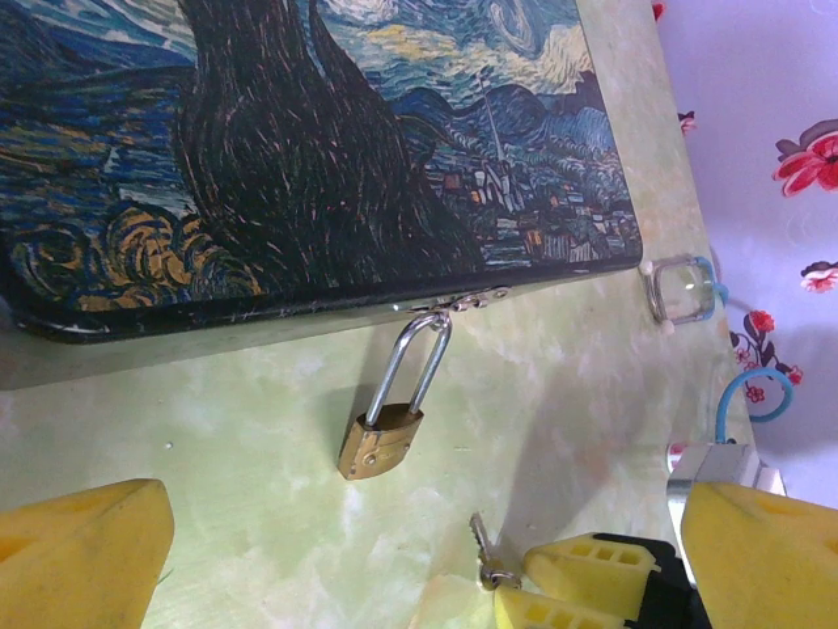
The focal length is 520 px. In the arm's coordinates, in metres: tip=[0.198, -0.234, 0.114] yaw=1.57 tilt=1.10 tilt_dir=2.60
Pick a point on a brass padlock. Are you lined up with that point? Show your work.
Brass padlock: at (376, 442)
Where the gripper would land, going straight down: (199, 484)
Offset right in the image ≈ 0.054 m
Offset up in the image ≈ 0.017 m
Image right, in the arm's axes = (cos(yaw), sin(yaw)) = (cos(1.57), sin(1.57)) = (0.001, 1.000)
Image up, in the arm's axes = (-sin(yaw), cos(yaw)) = (-1.000, 0.001)
Move = offset right · image right + offset up · image up = 0.054 · (0.001, 1.000) + 0.017 · (-1.000, 0.001) = (-0.017, 0.054) m
Target = tip + move = (0.198, -0.234) + (-0.017, 0.054) = (0.181, -0.180) m
Distance to move = √((-0.017)² + 0.054²) = 0.057 m
Lined up (within 0.02 m)? 0.057 ≥ 0.02, so no
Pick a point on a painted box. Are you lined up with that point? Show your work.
Painted box: at (216, 163)
Where the gripper would land, going straight down: (199, 484)
Offset right in the image ≈ -0.042 m (measured parallel to the ground, though from here the point appears right of the landing spot)
Offset up in the image ≈ 0.054 m
Image right, in the arm's axes = (cos(yaw), sin(yaw)) = (cos(1.57), sin(1.57)) = (0.001, 1.000)
Image up, in the arm's axes = (-sin(yaw), cos(yaw)) = (-1.000, 0.001)
Move = offset right · image right + offset up · image up = -0.042 · (0.001, 1.000) + 0.054 · (-1.000, 0.001) = (-0.054, -0.042) m
Target = tip + move = (0.198, -0.234) + (-0.054, -0.042) = (0.144, -0.276) m
Distance to move = √((-0.054)² + (-0.042)²) = 0.068 m
Lined up (within 0.02 m)? 0.068 ≥ 0.02, so no
